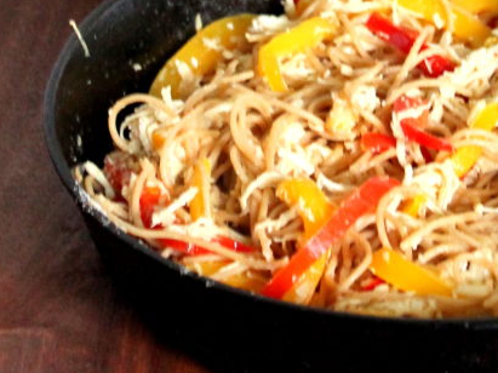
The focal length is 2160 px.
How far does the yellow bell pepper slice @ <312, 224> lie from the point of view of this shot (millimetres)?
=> 663 millimetres
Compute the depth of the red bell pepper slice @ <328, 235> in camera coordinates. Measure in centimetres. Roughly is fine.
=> 66 centimetres
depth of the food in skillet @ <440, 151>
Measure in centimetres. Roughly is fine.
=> 69 centimetres
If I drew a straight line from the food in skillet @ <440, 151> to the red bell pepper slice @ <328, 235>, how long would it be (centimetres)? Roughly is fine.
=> 5 centimetres
